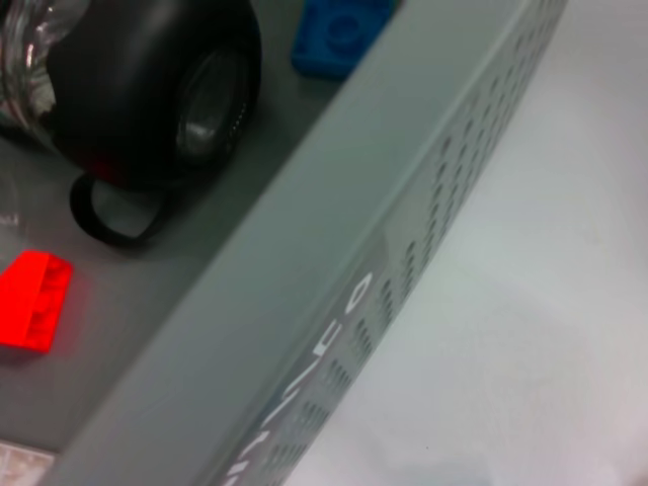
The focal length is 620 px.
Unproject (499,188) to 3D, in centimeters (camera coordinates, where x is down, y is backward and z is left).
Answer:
(-2.0, -21.4, -6.3)

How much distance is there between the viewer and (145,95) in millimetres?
169

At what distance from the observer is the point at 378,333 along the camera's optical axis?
172mm

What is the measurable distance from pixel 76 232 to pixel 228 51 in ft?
0.304

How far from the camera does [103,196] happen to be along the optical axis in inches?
9.13

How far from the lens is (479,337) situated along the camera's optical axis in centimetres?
20.1

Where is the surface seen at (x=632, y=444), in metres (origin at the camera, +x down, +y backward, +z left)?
(0.060, -0.188, -0.095)

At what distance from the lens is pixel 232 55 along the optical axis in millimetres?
189

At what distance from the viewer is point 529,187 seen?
21.3cm

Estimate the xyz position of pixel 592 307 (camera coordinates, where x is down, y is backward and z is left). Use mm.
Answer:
(19, -200, -88)

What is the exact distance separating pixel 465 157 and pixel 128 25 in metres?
0.096

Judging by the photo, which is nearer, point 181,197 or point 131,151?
point 131,151

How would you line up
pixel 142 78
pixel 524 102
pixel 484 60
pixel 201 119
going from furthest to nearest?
pixel 524 102 > pixel 201 119 > pixel 142 78 > pixel 484 60

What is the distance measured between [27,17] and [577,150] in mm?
180

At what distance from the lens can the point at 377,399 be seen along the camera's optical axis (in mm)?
200

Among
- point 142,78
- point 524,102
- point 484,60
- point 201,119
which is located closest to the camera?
point 484,60

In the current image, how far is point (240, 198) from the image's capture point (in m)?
0.226

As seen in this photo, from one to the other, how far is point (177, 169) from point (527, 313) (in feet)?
0.398

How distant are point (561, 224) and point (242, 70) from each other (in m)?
0.117

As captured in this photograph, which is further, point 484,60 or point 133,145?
point 133,145

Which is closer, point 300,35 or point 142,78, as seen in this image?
point 142,78

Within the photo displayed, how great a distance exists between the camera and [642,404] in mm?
190

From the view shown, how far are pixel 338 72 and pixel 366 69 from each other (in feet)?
0.590
